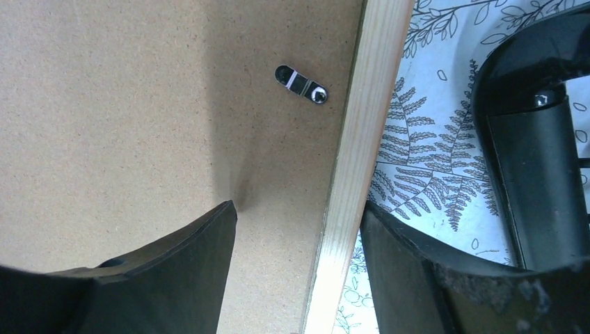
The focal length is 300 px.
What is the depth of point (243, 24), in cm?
12.2
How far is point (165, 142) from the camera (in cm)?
15.2
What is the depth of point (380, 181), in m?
0.144
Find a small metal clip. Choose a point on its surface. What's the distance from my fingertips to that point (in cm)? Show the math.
Where the fingertips would meet: pixel (296, 207), depth ≈ 14.9 cm
Small metal clip: pixel (298, 83), depth ≈ 12.6 cm
Forward = object depth − fingertip depth = 12.6 − 14.9 = -2.3 cm
Right of the fingertips ≈ 0.1 cm
Down from the fingertips ≈ -5.5 cm
Total distance = √(forward² + right² + down²) = √((-2.3)² + 0.1² + (-5.5)²) = 6.0 cm
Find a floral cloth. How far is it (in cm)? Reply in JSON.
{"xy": [431, 187], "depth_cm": 14.0}
